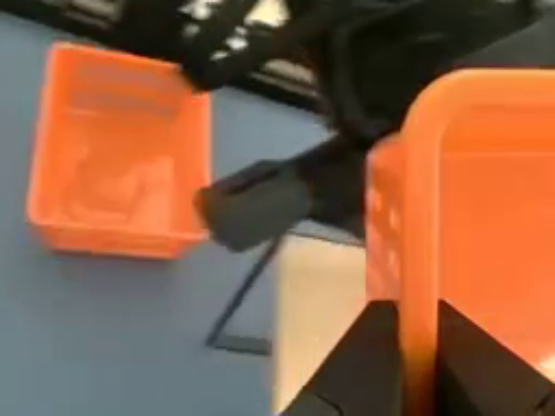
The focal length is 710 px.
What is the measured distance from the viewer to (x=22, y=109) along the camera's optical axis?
1.780ft

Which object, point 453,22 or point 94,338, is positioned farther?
point 94,338

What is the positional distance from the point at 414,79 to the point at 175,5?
37.2 cm

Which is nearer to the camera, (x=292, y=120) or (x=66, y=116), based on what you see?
(x=66, y=116)

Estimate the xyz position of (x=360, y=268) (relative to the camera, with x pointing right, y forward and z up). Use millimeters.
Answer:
(46, 385, -33)

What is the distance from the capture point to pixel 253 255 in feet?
1.771

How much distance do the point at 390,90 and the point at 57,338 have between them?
0.306 meters

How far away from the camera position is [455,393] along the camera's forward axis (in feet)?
0.248

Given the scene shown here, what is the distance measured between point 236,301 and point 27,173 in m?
0.174

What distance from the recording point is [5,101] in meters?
0.541

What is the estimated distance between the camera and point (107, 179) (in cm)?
53.3

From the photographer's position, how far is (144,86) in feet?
1.800

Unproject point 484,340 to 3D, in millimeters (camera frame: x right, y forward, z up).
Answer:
(26, 86, -17)

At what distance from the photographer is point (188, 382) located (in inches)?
18.62

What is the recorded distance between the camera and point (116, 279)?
494mm

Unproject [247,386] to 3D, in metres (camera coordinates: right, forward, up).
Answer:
(-0.020, 0.484, -0.122)

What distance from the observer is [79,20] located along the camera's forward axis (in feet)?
1.920

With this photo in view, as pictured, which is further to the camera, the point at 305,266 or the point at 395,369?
the point at 305,266

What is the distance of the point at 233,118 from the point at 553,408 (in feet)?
1.805

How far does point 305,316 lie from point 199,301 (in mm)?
164

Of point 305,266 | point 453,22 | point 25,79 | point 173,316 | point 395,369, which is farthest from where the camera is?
point 25,79

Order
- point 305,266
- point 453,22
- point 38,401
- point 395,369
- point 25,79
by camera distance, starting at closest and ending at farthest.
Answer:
point 395,369 < point 453,22 < point 305,266 < point 38,401 < point 25,79

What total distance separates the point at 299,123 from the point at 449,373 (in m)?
0.557
